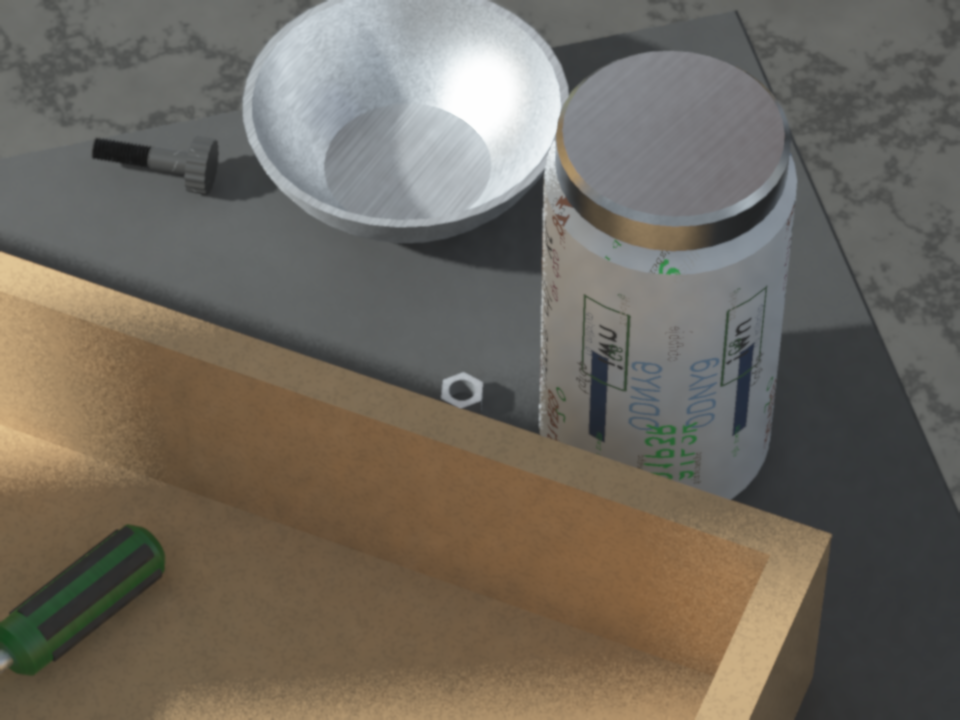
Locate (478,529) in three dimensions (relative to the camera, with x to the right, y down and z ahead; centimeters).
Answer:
(0.0, 5.1, 106.5)

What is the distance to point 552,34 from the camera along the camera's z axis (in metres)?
2.259

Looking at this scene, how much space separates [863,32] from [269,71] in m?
1.120

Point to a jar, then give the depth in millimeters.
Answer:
(666, 268), 1011 millimeters

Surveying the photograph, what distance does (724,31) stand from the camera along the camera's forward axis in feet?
4.084

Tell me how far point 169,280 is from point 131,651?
150mm

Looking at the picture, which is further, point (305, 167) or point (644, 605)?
point (305, 167)

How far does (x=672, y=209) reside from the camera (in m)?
1.000

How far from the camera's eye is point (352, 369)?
115.1 centimetres

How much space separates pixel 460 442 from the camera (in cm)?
103.9

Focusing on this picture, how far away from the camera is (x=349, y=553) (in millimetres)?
1102

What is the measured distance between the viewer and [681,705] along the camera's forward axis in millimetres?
1067

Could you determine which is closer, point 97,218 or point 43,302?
point 43,302

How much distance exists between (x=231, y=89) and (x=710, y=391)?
1206 mm

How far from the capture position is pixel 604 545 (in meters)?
1.044

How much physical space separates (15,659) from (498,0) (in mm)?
1267

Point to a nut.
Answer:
(465, 386)

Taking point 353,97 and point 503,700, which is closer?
point 503,700

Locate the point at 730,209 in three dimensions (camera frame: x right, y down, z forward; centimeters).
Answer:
(7.1, -4.3, 100.1)
